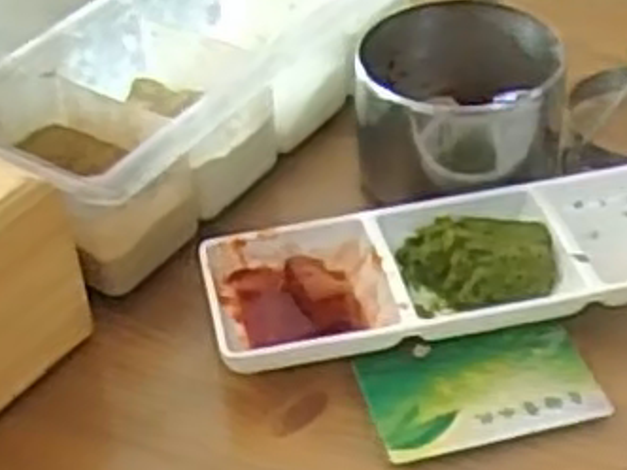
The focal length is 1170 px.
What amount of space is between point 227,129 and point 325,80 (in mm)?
72

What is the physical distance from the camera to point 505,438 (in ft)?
1.43

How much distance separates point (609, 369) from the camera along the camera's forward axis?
463mm

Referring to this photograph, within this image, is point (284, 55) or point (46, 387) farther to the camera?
point (284, 55)

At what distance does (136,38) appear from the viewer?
0.57 metres

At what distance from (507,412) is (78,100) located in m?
0.24

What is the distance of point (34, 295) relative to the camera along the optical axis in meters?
0.45

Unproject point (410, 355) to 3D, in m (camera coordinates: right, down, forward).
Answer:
(0.038, 0.048, 0.469)

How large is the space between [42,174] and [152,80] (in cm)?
15.9

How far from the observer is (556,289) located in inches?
18.76

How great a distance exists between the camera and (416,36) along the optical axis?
1.803ft

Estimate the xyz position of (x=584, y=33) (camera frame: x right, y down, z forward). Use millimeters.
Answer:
(153, -115, 674)

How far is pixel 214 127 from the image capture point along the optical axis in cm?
50.2

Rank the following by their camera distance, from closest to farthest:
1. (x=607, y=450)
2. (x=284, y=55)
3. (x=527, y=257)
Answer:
(x=607, y=450), (x=527, y=257), (x=284, y=55)

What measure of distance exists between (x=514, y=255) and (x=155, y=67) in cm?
21.5

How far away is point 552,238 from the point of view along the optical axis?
48.8 centimetres

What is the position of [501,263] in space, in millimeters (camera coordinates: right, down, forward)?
(76, 11, 480)

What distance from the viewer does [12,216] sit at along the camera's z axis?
0.43 m

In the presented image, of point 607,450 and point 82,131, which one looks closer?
point 607,450

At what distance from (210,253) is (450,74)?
0.547 feet

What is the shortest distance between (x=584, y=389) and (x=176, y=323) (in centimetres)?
17.1

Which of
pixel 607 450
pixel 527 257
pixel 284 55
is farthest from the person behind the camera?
pixel 284 55

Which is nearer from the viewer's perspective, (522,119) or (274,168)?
(522,119)
